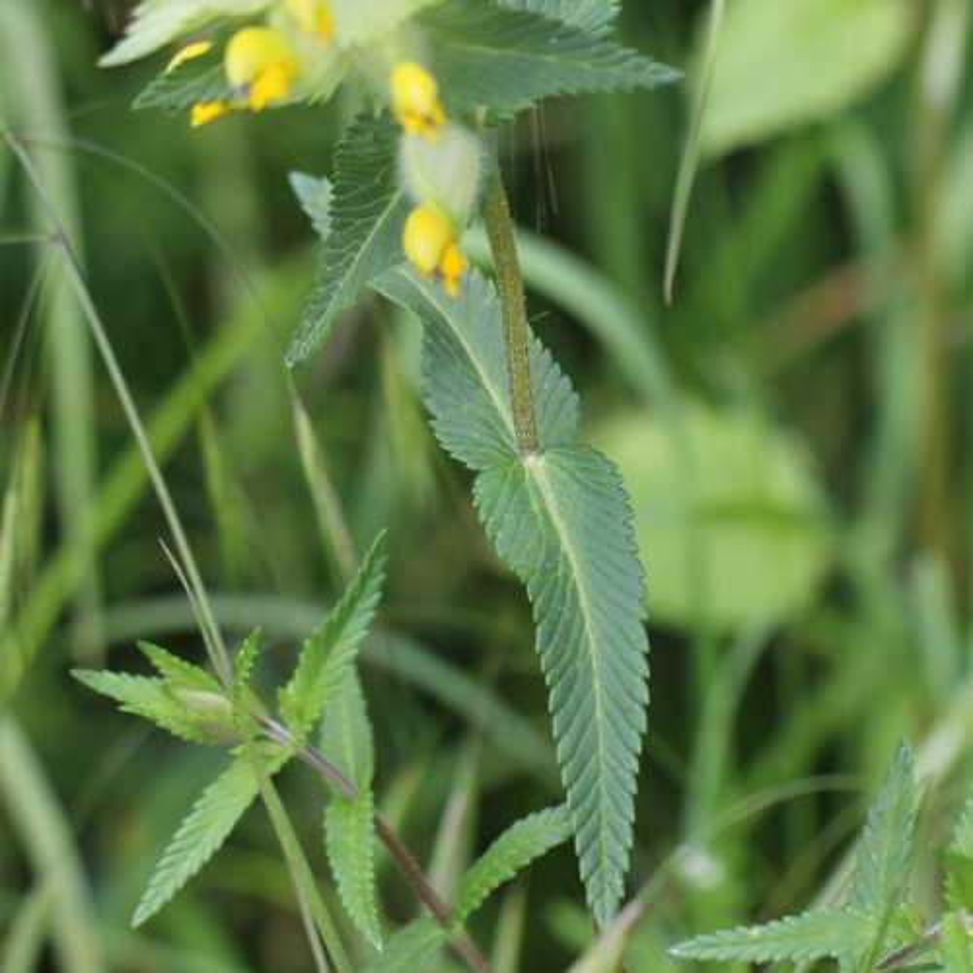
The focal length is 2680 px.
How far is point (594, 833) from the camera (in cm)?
29.0
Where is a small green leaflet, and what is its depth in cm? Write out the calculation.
Position in the image: (582, 637)
Edge pixels: (551, 450), (610, 921)
Span in pixels = √((610 − 551)² + (921 − 450)²) = 475 px
Physical span ≈ 5.3 cm
Depth = focal length × physical span ÷ span in pixels = 2680 × 5.3 ÷ 475 = 29.9 cm
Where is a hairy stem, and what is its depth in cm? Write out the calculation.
Position in the image: (512, 314)
Edge pixels: (495, 168), (530, 454)
Span in pixels = √((530 − 495)² + (454 − 168)²) = 288 px
Physical span ≈ 3.2 cm
Depth = focal length × physical span ÷ span in pixels = 2680 × 3.2 ÷ 288 = 29.8 cm
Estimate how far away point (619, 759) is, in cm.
29.1
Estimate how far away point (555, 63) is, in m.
0.282
